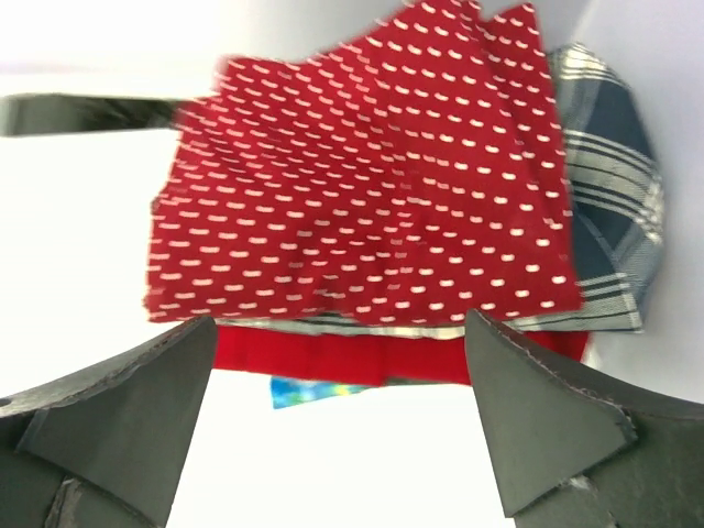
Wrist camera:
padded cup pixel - can't see any padded cup
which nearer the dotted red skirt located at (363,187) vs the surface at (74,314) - the dotted red skirt located at (363,187)
